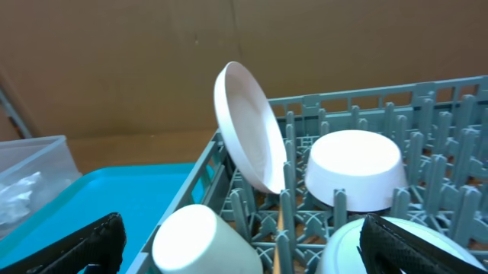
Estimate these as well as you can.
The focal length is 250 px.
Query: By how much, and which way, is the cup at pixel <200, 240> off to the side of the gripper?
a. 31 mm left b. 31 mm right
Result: a
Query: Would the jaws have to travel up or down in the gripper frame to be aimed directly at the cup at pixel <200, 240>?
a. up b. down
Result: b
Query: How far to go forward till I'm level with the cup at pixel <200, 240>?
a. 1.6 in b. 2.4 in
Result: b
